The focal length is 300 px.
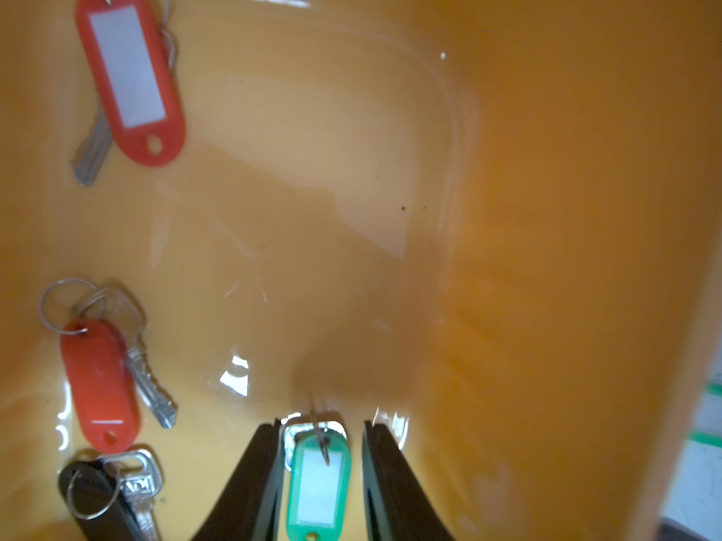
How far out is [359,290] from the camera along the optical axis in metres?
0.108

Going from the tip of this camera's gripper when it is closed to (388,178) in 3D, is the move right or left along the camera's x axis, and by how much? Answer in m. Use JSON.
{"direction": "right", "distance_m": 0.019}

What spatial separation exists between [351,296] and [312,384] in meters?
0.035

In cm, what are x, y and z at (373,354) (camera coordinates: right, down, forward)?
(0.4, 2.9, 11.3)

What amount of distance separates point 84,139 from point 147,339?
0.065 m

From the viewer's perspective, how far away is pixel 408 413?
4.66 inches

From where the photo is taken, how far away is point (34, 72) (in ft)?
0.267

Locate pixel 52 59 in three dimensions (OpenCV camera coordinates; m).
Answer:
(-0.095, -0.061, 0.083)

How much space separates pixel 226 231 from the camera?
0.324 feet

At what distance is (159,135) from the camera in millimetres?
90

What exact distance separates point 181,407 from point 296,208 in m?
0.081

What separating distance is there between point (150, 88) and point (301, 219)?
5.9 centimetres

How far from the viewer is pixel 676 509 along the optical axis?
0.142m

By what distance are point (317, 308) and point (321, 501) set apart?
0.072m

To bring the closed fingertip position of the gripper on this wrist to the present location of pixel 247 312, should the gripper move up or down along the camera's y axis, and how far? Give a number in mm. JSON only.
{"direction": "up", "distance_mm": 37}

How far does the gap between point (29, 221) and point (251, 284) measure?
0.073 m

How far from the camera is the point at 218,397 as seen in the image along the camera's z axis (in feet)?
0.356

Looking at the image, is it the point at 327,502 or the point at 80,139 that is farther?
the point at 327,502

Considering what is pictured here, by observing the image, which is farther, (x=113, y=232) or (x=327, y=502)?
(x=327, y=502)

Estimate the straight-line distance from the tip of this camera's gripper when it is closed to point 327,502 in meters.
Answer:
0.042

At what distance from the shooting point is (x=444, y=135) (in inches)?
4.08

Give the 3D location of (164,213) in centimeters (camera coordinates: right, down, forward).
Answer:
(-6.6, -1.8, 9.5)

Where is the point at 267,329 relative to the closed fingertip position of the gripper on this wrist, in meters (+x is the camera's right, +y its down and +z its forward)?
(-0.024, -0.030, 0.012)

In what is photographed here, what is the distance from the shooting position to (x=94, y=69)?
0.277ft
